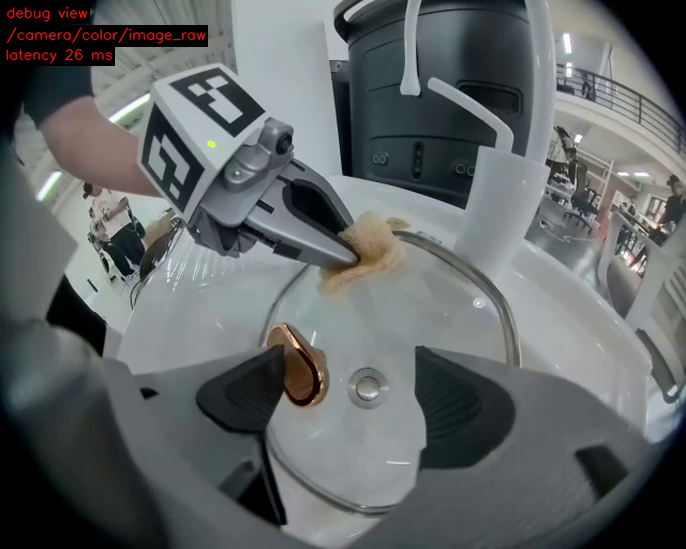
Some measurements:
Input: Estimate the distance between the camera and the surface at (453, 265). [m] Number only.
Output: 0.134
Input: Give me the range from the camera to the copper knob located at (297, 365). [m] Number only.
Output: 0.095
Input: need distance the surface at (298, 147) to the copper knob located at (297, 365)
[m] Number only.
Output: 0.512
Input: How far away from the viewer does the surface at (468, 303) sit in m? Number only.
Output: 0.120
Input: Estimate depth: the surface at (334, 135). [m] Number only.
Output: 0.403
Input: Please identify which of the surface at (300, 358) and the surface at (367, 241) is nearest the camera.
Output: surface at (300, 358)
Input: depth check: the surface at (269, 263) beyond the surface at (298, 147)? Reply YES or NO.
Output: NO
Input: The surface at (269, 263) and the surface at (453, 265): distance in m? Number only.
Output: 0.289
